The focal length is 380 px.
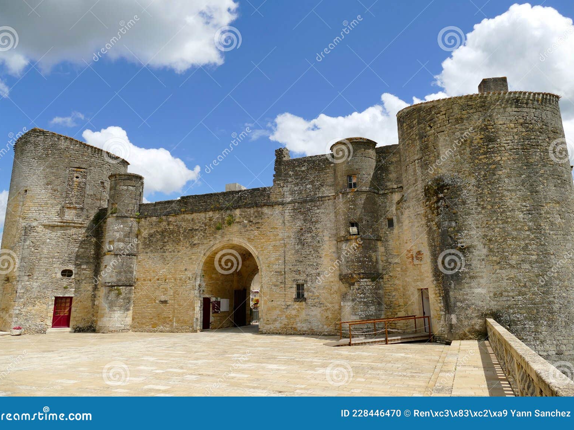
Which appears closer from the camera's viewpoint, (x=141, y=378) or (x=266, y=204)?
(x=141, y=378)

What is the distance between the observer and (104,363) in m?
9.07

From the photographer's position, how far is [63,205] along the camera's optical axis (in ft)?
63.1

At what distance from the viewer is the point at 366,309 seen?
14.2 metres

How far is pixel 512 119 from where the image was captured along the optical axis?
11745 mm

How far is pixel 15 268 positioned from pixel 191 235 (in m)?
8.35

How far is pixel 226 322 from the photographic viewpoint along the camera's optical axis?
802 inches

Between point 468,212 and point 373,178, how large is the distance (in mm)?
4568

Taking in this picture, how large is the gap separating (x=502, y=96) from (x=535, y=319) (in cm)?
667

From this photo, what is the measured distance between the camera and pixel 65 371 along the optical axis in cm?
797

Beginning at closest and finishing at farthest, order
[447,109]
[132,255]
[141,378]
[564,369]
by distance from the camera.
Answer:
[141,378], [564,369], [447,109], [132,255]

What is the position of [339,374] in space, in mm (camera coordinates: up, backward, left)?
(-3057, -7340, -998)

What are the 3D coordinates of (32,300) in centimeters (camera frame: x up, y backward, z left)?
(-404, -1796, 1200)

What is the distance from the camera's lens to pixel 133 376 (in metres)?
7.38

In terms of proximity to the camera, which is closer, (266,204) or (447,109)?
(447,109)

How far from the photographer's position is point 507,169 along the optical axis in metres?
11.4

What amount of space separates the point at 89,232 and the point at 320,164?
12.4 metres

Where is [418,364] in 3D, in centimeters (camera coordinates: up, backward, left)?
(-322, -828, -283)

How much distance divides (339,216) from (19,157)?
16.8m

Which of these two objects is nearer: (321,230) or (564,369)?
(564,369)

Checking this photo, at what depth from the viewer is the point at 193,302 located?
17.8 m

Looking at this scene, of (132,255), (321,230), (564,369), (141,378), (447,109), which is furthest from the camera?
(132,255)

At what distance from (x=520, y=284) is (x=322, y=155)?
8916 mm
